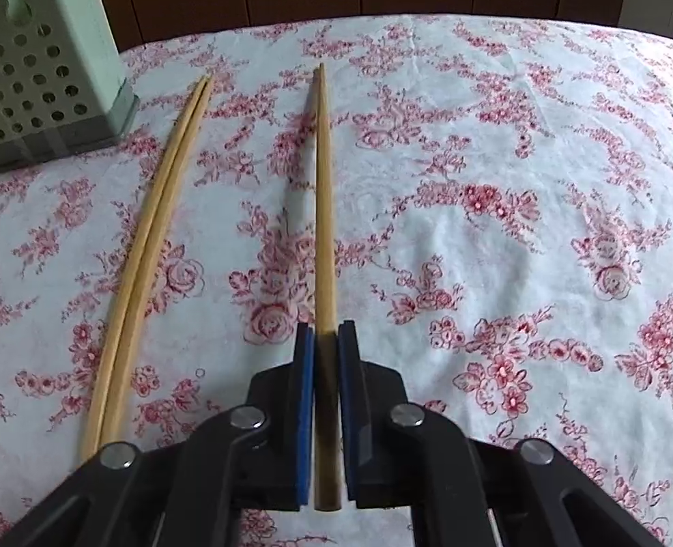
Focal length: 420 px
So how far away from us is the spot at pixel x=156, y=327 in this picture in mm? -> 159
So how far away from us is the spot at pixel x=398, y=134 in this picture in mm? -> 223
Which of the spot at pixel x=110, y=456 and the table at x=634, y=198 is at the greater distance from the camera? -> table at x=634, y=198
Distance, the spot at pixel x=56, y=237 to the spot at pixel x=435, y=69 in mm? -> 266
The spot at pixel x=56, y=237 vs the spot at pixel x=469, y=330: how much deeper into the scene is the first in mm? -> 34
